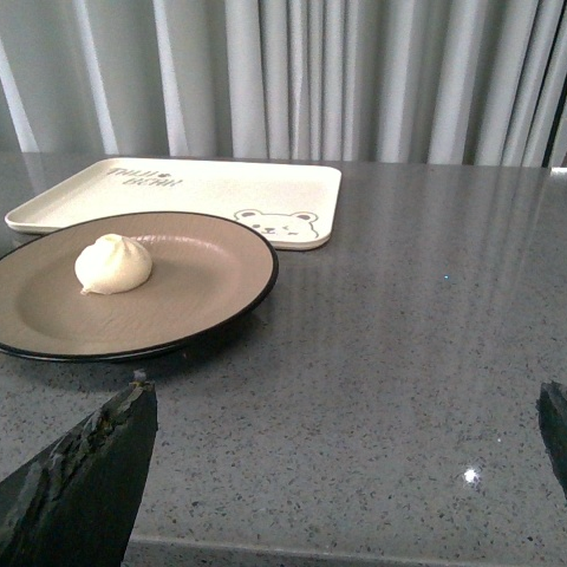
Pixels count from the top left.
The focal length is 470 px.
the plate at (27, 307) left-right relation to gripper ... left
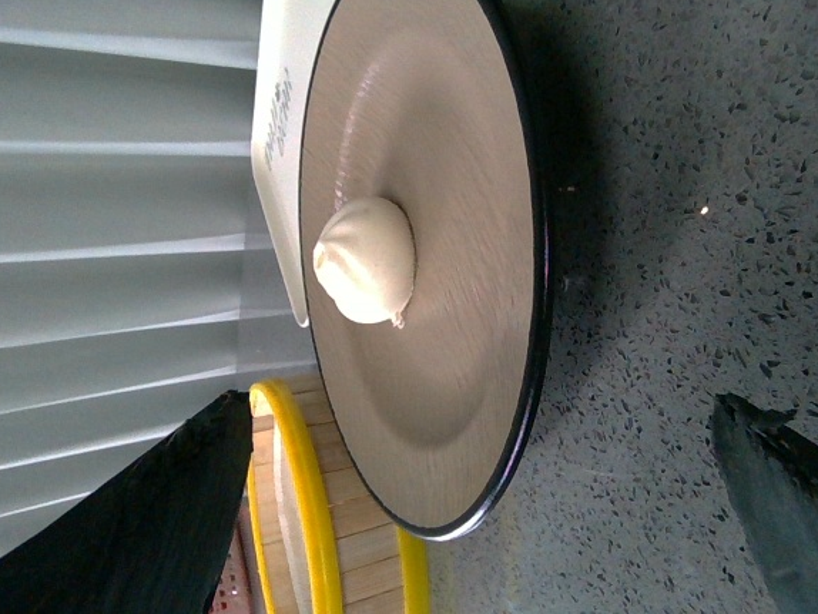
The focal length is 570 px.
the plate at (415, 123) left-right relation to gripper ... left
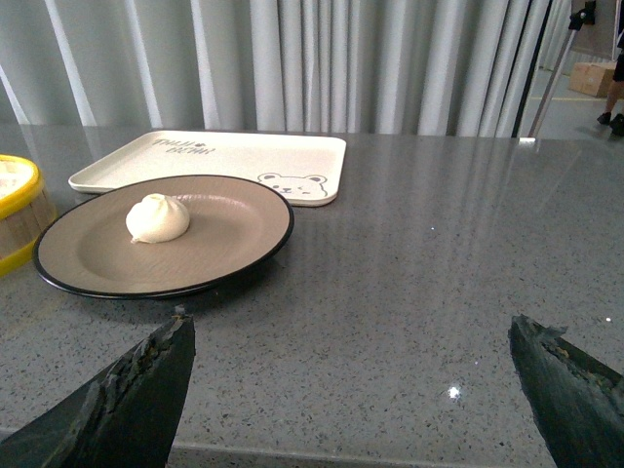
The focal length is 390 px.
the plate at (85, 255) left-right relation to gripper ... left
